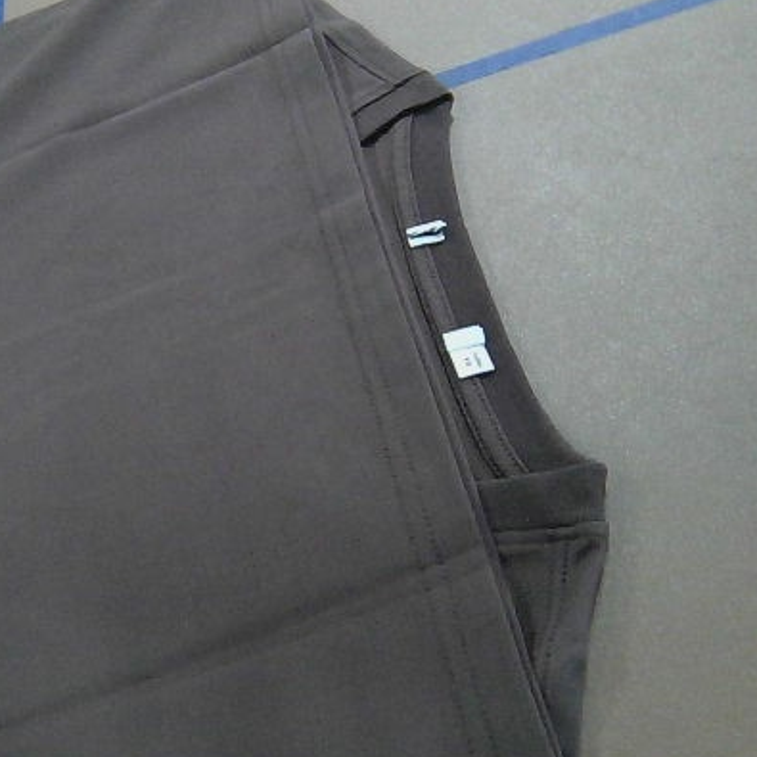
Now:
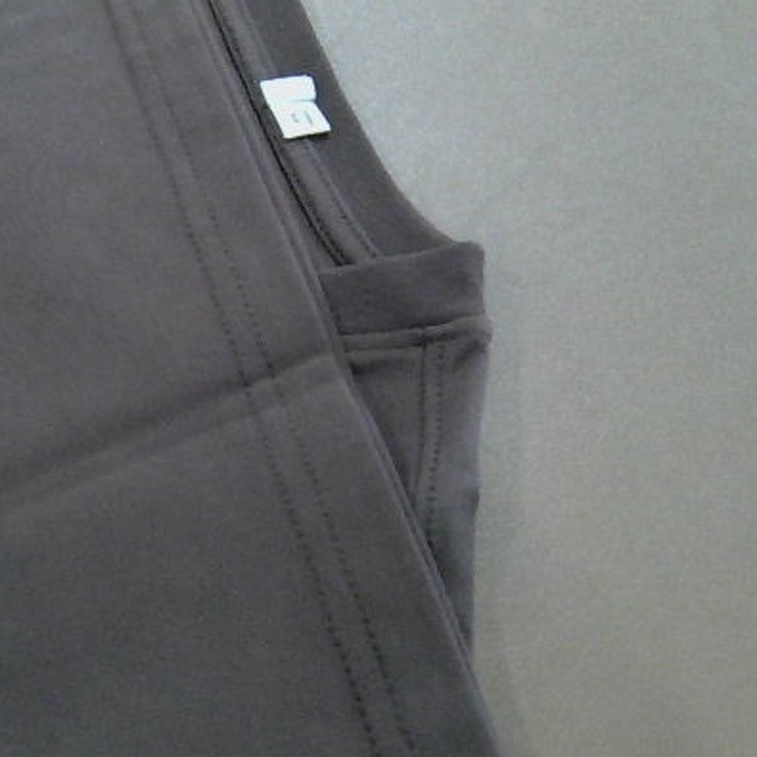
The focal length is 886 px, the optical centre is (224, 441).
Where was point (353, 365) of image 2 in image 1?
[501, 554]
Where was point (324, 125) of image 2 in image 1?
[490, 365]
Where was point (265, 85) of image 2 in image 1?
[446, 335]
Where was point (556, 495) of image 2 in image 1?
[651, 663]
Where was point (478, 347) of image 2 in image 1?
[594, 546]
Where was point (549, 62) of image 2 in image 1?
[682, 298]
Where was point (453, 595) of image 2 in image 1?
[561, 733]
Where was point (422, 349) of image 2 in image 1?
[552, 545]
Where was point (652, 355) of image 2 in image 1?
[745, 553]
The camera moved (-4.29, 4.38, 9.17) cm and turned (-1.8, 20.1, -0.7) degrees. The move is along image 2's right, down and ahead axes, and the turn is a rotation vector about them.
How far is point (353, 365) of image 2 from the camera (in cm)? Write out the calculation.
Same point in image 1: (501, 554)
Lens distortion: small
Corrected for the turn = (501, 554) rotated by (1.8, -20.1, 0.7) degrees = (180, 523)
Shift in x = 180 - 353 = -173 px
Pixels from centre = 180 - 224 = -44 px
Depth = (focal length * move right - pixels from centre * move ahead) / shift = (886 * (-4.29) - (-44) * 9.17) / (-173) = (-3800.94 - (-403.48)) / (-173) = -3397.46 / (-173) = 19.6 cm
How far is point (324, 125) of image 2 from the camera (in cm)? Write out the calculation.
Same point in image 1: (490, 365)
Lens distortion: small
Corrected for the turn = (490, 365) rotated by (1.8, -20.1, 0.7) degrees = (173, 342)
Shift in y = 342 - 125 = 217 px
Pixels from centre = 342 - 441 = -99 px
Depth = (focal length * move down - pixels from centre * move ahead) / shift = (886 * 4.38 - (-99) * 9.17) / 217 = (3880.68 - (-907.83)) / 217 = 4788.51 / 217 = 22.1 cm
